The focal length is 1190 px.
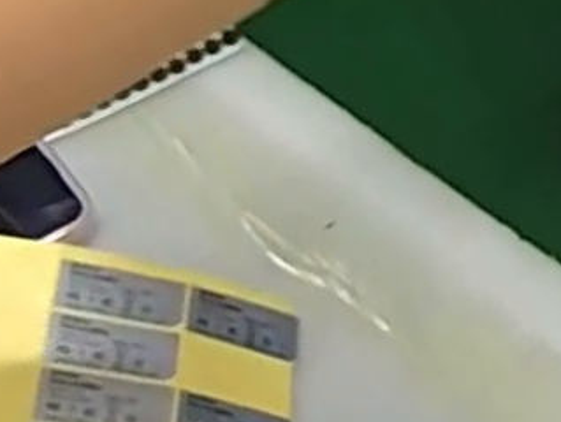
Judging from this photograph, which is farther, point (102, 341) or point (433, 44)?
point (433, 44)

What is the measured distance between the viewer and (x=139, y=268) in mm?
526

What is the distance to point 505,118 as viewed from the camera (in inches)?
25.55

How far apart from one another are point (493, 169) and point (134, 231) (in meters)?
0.205

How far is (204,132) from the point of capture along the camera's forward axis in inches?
23.92

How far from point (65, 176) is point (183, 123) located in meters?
0.068

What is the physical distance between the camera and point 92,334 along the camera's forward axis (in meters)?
0.498

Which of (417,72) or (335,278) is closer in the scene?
(335,278)

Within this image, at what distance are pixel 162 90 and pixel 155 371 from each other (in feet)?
0.610

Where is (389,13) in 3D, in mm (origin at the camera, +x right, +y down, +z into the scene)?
(60, -108, 655)

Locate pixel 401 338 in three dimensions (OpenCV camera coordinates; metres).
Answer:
(0.056, 0.058, 0.541)

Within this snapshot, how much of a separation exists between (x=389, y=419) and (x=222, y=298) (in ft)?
0.301

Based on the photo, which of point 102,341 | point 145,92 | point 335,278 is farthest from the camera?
point 145,92

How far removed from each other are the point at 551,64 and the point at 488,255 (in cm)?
13.9

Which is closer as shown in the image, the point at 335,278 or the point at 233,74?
the point at 335,278

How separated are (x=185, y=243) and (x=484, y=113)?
19.2 cm

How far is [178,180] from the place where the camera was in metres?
0.589

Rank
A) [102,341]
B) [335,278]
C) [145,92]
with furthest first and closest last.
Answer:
[145,92]
[335,278]
[102,341]

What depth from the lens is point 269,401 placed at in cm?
51.0

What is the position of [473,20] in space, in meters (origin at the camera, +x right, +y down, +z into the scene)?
(0.105, -0.103, 0.649)

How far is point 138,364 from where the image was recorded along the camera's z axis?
1.625ft

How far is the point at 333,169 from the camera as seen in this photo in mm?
591

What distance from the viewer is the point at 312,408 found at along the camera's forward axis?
1.700 ft
